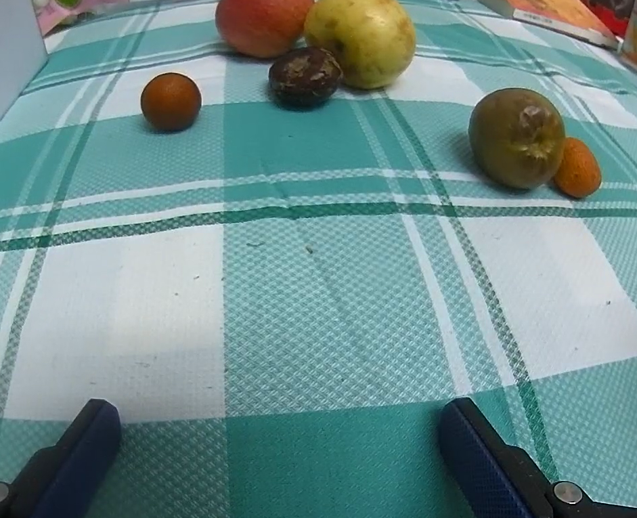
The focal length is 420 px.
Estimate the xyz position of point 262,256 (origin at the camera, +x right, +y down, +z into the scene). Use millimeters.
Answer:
(-20, -1, 148)

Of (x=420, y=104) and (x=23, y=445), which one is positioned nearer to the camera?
(x=23, y=445)

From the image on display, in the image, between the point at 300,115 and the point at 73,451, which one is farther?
the point at 300,115

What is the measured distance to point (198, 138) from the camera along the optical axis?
0.20 meters

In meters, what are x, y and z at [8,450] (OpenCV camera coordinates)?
(-0.095, 0.058, 0.093)

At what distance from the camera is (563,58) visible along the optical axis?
356mm

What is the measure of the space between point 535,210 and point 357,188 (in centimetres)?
8.6

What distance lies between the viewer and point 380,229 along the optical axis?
16.1 centimetres

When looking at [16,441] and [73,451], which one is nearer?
[73,451]

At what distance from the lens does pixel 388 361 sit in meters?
0.12

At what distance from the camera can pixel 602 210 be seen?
0.19 metres

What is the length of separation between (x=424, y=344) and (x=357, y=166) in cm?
9.0

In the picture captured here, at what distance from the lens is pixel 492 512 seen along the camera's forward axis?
7.5cm

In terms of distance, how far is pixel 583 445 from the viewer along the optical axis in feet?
0.35

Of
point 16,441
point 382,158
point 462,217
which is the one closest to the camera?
point 16,441

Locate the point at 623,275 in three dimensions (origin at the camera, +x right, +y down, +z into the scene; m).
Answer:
(0.143, 0.004, 0.157)

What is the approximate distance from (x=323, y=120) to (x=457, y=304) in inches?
4.79

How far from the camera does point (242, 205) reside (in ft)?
0.54

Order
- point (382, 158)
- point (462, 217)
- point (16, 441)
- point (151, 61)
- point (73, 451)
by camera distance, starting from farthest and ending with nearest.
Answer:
point (151, 61) → point (382, 158) → point (462, 217) → point (16, 441) → point (73, 451)

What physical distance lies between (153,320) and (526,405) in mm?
124

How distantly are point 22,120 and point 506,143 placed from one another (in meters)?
0.29

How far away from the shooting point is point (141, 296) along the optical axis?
134mm

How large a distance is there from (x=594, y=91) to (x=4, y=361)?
1.491 ft
